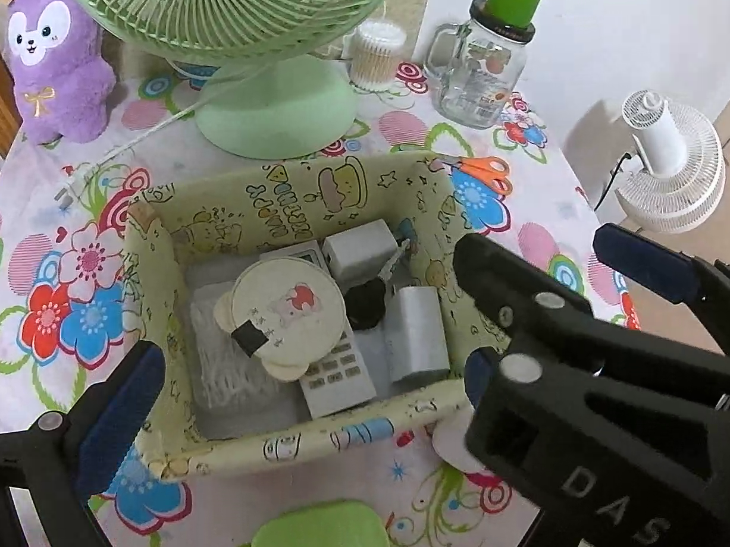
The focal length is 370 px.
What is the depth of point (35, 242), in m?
0.283
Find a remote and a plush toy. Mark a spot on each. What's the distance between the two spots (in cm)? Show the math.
Remote: pixel (338, 374), depth ≈ 22.1 cm
Plush toy: pixel (60, 56), depth ≈ 26.6 cm
Gap across the image ≈ 37.9 cm
Depth gap = 26.6 - 22.1 = 4.5 cm
Straight-line distance = √(gap across the image² + depth gap²) = √(37.9² + 4.5²) = 38.2 cm
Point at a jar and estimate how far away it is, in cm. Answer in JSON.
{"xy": [481, 74], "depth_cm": 32.3}
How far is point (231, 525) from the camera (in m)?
0.188
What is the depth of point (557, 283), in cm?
7.4
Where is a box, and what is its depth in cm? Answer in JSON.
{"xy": [164, 252], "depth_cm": 22.2}
